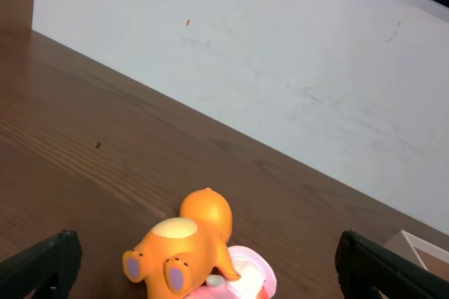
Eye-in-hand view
Input: If you average the pixel positions of the orange toy at pixel (179, 252) and the pink-white toy at pixel (254, 286), is the result to the left or right of the orange toy at pixel (179, 252)?
(A) left
(B) right
Output: (B)
Input: A vertical line sweeps across the photo from right to left. Which does it reach last, the orange toy at pixel (179, 252) or the pink-white toy at pixel (254, 286)?
(A) the pink-white toy
(B) the orange toy
Output: (B)
